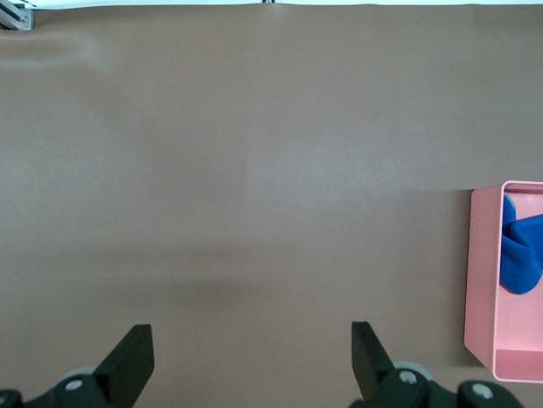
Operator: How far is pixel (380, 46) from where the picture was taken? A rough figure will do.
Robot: roughly 632 millimetres
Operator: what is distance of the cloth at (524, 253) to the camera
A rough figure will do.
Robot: roughly 562 millimetres
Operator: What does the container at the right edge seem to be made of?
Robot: It seems to be made of plastic.
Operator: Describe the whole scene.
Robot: A mostly empty, brownish-grey surface is seen from above, with two black gripper fingers reaching in from the bottom edge. At the right, a pink bin holds something blue that looks like cloth. A bright white strip runs along the top edge.
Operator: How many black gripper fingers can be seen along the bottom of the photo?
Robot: Two gripper fingers.
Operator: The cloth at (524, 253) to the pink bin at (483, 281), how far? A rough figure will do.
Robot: roughly 81 millimetres
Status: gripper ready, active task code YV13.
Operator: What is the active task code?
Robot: The active task code is YV13.
